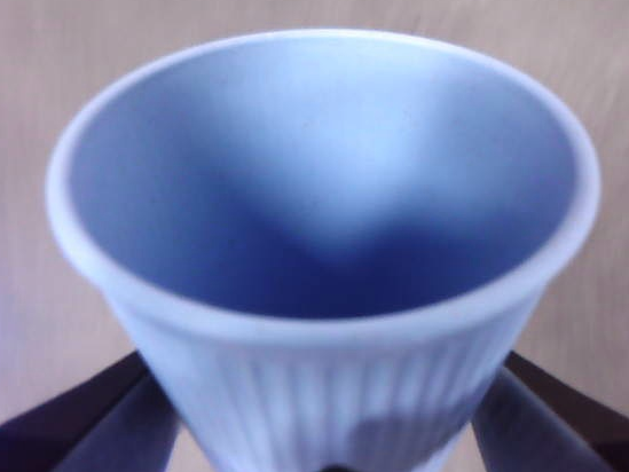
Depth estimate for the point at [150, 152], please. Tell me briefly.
10.1 cm.

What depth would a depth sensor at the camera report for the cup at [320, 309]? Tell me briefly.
Close to 14.7 cm.

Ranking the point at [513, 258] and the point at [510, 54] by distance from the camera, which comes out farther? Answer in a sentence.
It's the point at [510, 54].

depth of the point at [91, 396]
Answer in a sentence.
I'd estimate 9.3 cm.

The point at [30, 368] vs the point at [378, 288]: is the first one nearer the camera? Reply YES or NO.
NO

